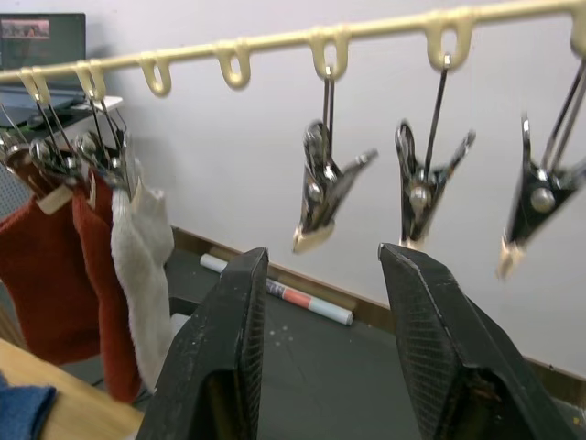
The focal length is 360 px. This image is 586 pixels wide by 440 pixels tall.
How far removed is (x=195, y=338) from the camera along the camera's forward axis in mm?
66

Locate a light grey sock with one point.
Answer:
(142, 266)

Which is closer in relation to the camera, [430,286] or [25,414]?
[430,286]

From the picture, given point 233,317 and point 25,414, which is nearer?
point 233,317

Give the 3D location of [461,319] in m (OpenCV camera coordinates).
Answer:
(0.031, 0.019, 0.066)

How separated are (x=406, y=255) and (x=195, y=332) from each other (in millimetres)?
53

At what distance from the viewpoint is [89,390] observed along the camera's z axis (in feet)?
1.033

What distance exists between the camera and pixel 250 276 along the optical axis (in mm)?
80

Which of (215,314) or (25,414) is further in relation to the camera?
(25,414)

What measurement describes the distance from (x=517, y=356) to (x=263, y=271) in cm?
5.7

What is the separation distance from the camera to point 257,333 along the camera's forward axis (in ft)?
0.247

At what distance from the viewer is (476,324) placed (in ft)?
0.214

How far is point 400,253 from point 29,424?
34.1 cm

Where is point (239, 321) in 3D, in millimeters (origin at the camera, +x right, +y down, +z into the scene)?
(-10, 20, 68)

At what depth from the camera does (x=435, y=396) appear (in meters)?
0.067

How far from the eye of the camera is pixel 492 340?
63 millimetres

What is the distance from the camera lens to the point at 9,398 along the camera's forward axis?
30.0cm

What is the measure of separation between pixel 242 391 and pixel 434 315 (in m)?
0.038
